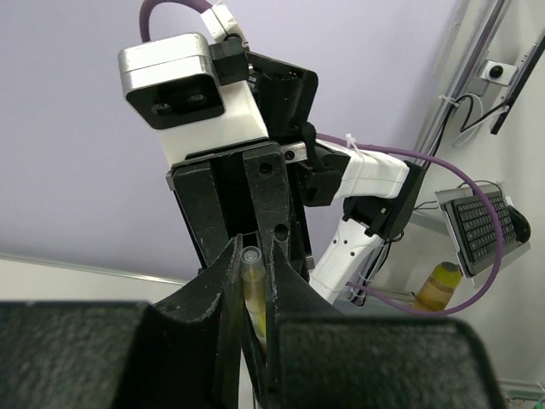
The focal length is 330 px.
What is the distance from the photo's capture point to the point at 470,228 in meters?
0.642

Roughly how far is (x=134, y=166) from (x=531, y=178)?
1.011 m

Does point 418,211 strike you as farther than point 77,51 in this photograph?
Yes

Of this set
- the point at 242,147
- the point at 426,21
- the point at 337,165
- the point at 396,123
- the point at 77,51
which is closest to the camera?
the point at 242,147

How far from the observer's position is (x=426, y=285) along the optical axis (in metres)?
0.890

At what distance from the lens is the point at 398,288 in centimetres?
105.1

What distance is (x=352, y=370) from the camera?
3.0cm

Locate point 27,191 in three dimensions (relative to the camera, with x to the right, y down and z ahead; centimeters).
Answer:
(-52.2, -3.3, 70.6)

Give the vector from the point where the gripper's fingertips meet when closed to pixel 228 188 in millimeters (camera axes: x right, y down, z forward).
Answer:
(-17, -27, 32)

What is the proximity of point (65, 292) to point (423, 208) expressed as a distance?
825mm

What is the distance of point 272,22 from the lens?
62.8 centimetres

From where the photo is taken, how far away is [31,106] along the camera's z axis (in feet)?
2.080

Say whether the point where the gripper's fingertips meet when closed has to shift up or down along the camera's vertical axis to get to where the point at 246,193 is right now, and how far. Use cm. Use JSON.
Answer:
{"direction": "up", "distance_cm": 2.5}

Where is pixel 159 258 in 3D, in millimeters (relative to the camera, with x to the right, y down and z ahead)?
(-272, 127, 812)

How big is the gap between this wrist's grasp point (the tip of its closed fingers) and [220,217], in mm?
33

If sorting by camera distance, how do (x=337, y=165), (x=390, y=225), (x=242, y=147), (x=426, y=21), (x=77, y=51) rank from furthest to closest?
(x=426, y=21)
(x=77, y=51)
(x=390, y=225)
(x=337, y=165)
(x=242, y=147)

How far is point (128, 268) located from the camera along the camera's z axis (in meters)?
0.815

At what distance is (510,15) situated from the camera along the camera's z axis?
0.665 m

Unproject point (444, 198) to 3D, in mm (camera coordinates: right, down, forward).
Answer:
(337, -17, 644)

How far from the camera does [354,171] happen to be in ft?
1.271

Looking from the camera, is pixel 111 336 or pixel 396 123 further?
pixel 396 123

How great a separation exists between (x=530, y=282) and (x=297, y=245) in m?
1.207

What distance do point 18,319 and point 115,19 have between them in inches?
27.60

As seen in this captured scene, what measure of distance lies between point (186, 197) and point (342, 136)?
0.628 m

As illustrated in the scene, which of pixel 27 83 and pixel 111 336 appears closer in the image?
pixel 111 336

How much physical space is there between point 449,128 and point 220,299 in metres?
0.777

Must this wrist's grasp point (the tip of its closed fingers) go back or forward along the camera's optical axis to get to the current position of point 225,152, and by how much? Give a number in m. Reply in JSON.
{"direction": "forward", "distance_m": 0.032}
